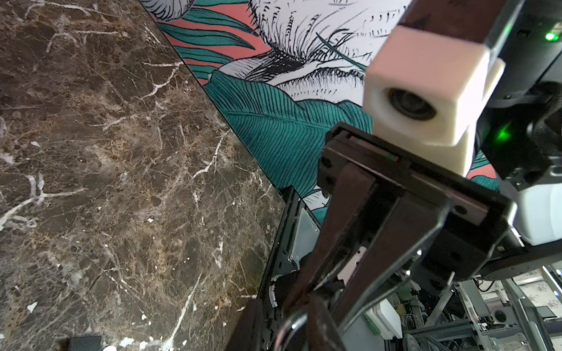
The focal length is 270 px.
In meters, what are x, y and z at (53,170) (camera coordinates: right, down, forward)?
(-0.265, -0.006, 0.317)

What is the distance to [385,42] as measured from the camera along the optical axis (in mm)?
89

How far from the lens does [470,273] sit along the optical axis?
15.2 centimetres

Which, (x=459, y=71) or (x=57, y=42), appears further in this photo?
(x=57, y=42)

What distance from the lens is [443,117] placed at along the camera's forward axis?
0.287ft

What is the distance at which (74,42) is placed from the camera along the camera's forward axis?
0.397 metres

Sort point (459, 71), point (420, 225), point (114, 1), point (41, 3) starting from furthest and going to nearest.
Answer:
point (114, 1)
point (41, 3)
point (420, 225)
point (459, 71)

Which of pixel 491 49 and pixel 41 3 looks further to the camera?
pixel 41 3

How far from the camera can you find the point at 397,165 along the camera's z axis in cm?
14.7

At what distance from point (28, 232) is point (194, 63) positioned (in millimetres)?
512

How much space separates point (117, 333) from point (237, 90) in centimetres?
52.7

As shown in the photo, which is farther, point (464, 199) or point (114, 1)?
point (114, 1)

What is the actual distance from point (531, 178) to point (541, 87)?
0.069 m

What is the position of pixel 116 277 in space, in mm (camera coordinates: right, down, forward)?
(-196, 112, 332)

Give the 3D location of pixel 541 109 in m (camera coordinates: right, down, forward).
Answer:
(0.175, -0.042, 0.180)

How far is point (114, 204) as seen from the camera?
36.1cm

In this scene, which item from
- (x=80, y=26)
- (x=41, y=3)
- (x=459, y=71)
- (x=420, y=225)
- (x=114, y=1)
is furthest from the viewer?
(x=114, y=1)

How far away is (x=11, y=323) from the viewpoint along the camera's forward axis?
0.250 metres

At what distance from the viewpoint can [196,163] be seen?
0.514m

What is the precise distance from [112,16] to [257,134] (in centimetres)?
39.1

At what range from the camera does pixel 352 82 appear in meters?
0.613

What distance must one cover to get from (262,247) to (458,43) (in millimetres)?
537

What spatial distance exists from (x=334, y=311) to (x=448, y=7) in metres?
0.118
